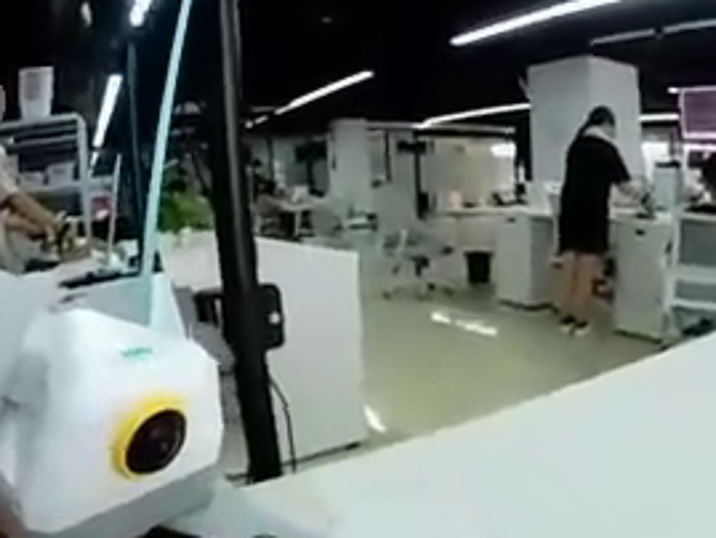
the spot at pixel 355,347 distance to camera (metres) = 2.01
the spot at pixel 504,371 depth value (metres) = 2.84
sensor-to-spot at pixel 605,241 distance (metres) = 3.21
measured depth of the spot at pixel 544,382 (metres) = 2.64
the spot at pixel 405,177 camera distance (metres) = 5.53
